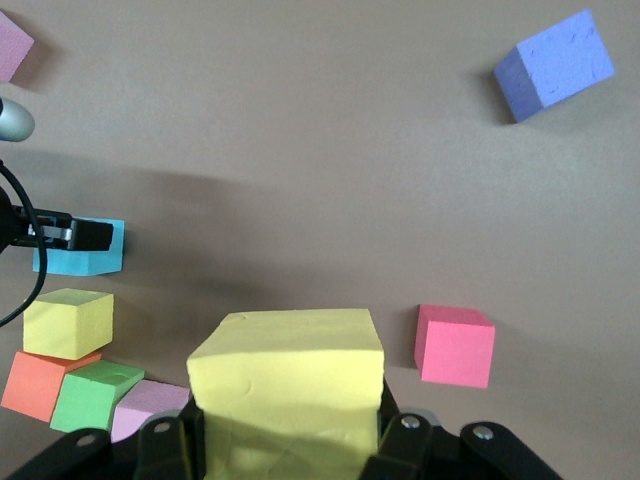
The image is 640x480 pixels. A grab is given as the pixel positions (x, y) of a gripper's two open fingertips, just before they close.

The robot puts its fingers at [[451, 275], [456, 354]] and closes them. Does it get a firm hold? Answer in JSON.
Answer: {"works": false, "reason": "finger_hits_object"}

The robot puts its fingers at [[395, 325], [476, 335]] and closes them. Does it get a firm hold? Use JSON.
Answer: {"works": false, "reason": "finger_hits_object"}

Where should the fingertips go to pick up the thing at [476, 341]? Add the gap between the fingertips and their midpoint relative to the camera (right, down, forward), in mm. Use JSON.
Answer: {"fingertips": [[408, 337], [494, 347]], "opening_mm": 83, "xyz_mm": [128, 100, 384]}

